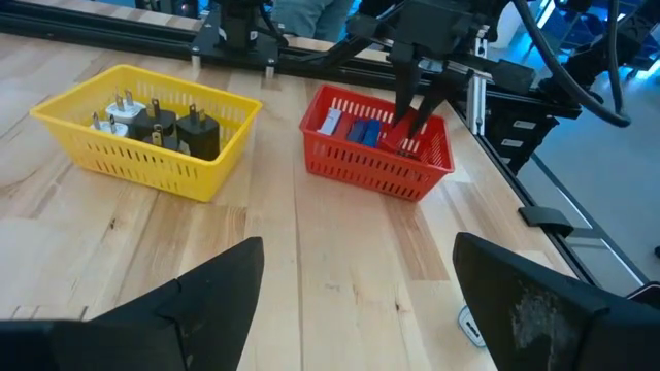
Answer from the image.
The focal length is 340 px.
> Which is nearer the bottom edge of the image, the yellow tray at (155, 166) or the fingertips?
The fingertips
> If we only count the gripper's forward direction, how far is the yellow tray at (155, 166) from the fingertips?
Roughly 0.164 m
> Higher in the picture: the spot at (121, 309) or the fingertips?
The fingertips
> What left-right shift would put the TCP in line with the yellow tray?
Left 0.155 m
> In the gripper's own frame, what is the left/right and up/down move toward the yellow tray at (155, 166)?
Left 0.155 m, down 0.020 m
